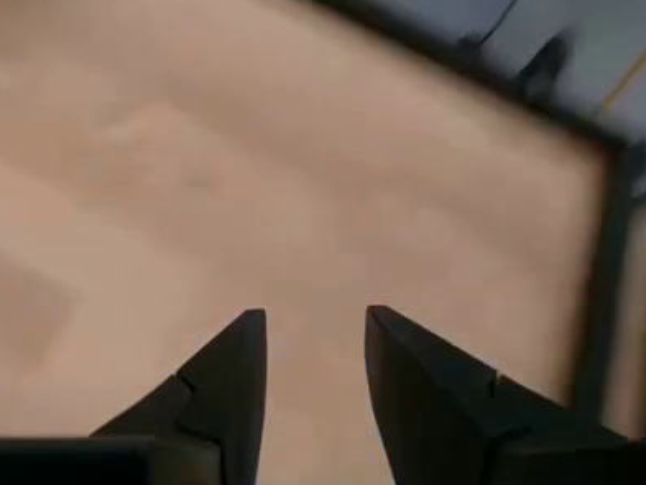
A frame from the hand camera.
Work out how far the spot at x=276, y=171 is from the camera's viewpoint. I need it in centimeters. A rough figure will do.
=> 37 centimeters from the camera.
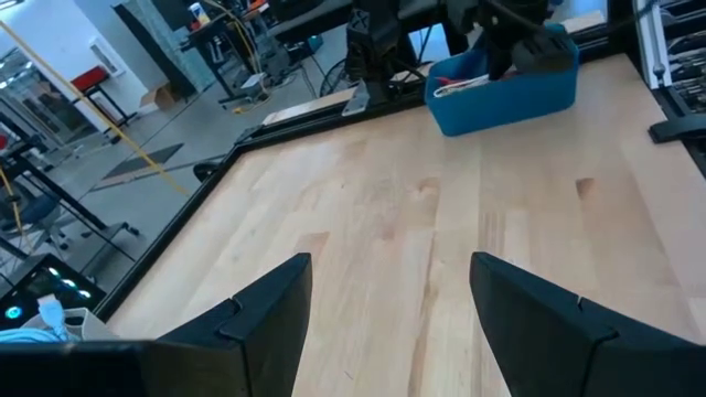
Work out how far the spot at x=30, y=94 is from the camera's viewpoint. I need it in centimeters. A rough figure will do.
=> 479 centimeters from the camera.
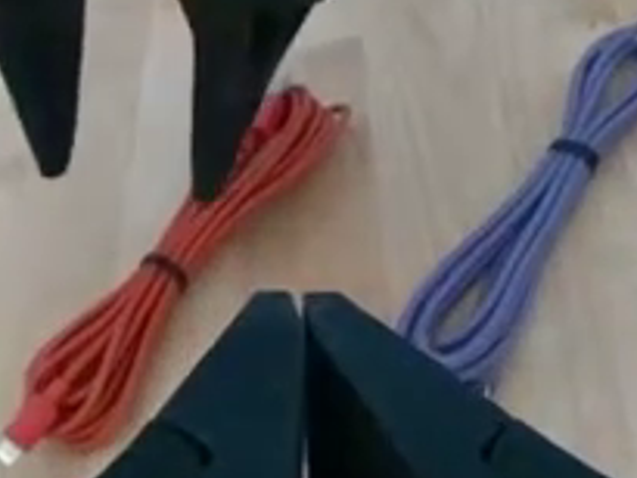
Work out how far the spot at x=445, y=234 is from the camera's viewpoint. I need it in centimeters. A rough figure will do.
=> 33 centimeters from the camera.
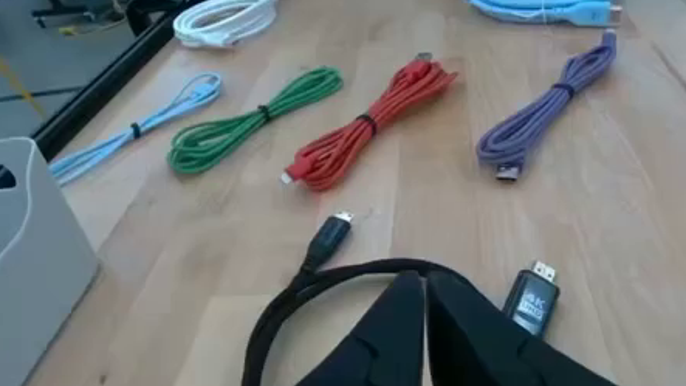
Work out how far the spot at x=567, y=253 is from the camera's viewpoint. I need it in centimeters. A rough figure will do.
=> 24 centimeters from the camera.
